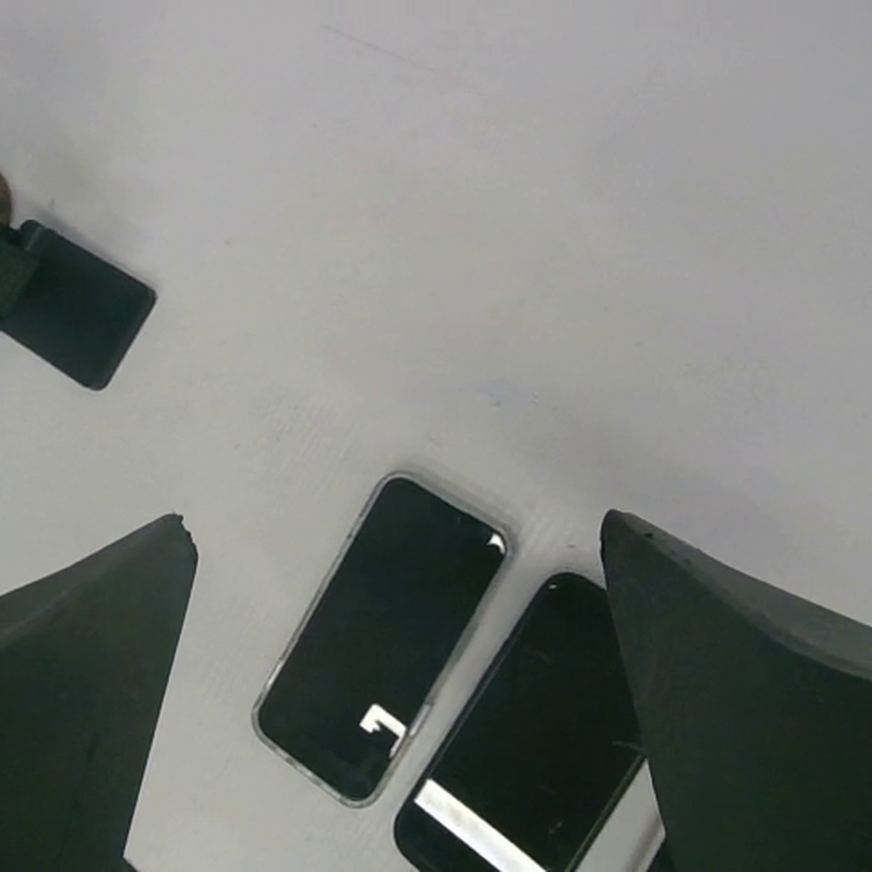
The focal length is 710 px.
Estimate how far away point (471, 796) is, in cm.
31.4
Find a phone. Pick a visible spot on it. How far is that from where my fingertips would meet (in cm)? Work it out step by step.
Where the fingertips would meet: at (396, 529), depth ≈ 14.9 cm
Phone: at (342, 703), depth ≈ 33.8 cm
Ahead = object depth − fingertip depth = 33.8 − 14.9 = 18.9 cm
Right of the fingertips ≈ -2.8 cm
Down from the fingertips ≈ 10.6 cm
Total distance = √(ahead² + right² + down²) = √(18.9² + (-2.8)² + 10.6²) = 21.8 cm
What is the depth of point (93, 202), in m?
0.440
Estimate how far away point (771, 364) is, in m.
0.320
